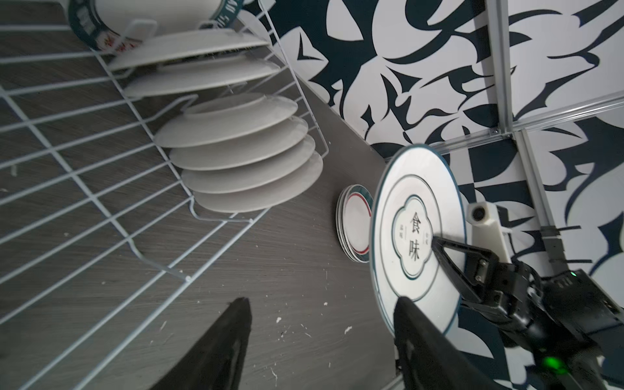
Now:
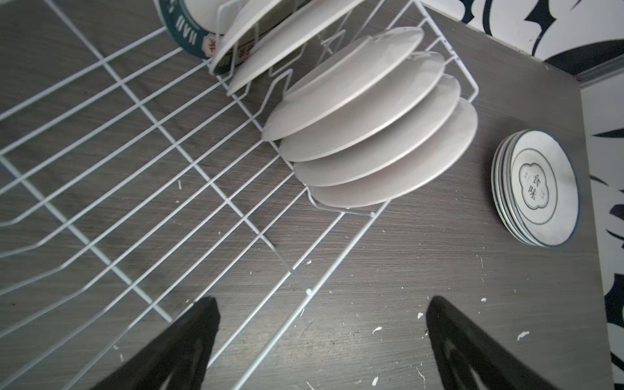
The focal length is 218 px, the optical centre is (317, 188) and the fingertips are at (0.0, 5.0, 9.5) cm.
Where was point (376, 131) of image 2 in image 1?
[260, 159]
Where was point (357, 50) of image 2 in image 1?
[255, 102]
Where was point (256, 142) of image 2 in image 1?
[143, 145]
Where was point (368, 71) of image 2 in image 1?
[261, 118]
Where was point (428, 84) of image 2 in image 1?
[297, 138]
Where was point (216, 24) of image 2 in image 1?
[124, 30]
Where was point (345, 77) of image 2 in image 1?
[244, 119]
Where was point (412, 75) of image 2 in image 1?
[289, 130]
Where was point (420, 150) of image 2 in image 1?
[288, 178]
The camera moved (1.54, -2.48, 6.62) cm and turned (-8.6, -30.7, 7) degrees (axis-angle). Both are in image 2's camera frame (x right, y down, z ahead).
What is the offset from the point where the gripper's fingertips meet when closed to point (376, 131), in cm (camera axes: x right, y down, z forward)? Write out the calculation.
Same point in image 1: (260, 159)
Lens distortion: small
Corrected for the turn = (260, 159) rotated by (8.6, 30.7, -7) degrees = (374, 124)
Disparity in y = 124 - 131 = -7 px, too small to triangulate
Depth by eye ≈ 15.9 cm
Right of the camera ≈ 4.3 cm
Down from the camera ≈ -3.8 cm
From the fingertips = (right, down, depth) - fingertips = (4.3, -3.8, 15.9) - (0.0, 5.0, 9.5) = (4.3, -8.8, 6.4) cm
If I closed now, would that point be between the fingertips? no
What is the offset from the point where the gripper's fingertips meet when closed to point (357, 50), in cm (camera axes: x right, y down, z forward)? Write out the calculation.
Same point in image 1: (255, 102)
Lens distortion: small
Corrected for the turn = (255, 102) rotated by (8.6, 30.7, -7) degrees = (362, 65)
Disparity in y = 65 - 50 = 15 px
Pixels from centre = 65 - 188 = -123 px
Depth = (focal length × move down - pixels from centre × move ahead) / disparity = (218 × (-2.48) - (-123) × 6.62) / 15 = (-540.64 - (-814.26)) / 15 = 273.62 / 15 = 18.2 cm
Right of the camera ≈ 3.3 cm
Down from the camera ≈ -10.7 cm
From the fingertips = (right, down, depth) - fingertips = (3.3, -10.7, 18.2) - (0.0, 5.0, 9.5) = (3.3, -15.7, 8.7) cm
If I closed now, would that point be between the fingertips? no
